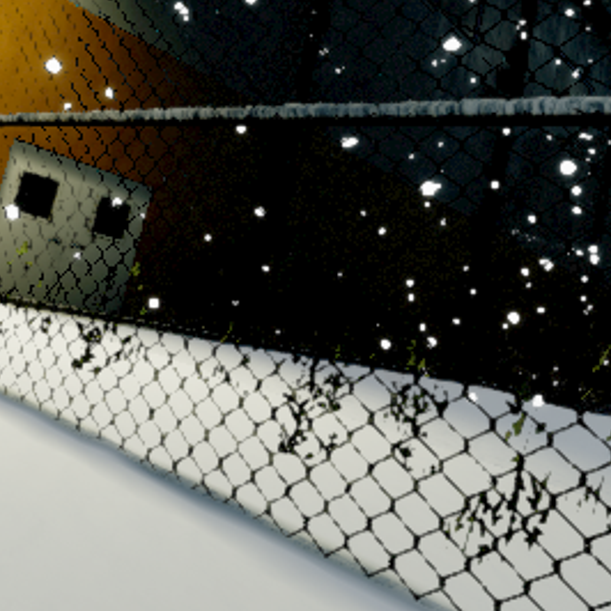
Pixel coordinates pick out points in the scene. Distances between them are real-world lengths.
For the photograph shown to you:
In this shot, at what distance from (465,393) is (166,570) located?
87cm

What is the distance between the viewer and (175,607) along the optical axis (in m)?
1.67

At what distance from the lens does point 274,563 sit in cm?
209

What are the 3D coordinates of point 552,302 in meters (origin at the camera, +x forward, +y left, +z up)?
(29.45, -9.89, 0.37)

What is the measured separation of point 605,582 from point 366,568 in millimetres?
1035

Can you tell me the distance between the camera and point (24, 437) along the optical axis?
2839 mm

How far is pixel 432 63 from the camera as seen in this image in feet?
66.7

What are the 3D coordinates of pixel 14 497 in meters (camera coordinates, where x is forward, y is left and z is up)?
(2.12, 0.79, -0.50)

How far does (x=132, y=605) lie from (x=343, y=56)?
16.5 m

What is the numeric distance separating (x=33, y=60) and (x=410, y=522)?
36.7 feet

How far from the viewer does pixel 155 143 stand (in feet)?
45.3

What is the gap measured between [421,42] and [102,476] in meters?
19.5

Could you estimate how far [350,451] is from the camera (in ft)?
13.9

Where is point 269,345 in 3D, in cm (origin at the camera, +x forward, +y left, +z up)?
(1651, 76, -74)

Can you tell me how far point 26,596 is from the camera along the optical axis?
1.57m

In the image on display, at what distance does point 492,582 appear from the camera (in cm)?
240

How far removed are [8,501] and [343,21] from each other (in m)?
16.2

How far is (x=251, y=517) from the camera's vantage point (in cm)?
245
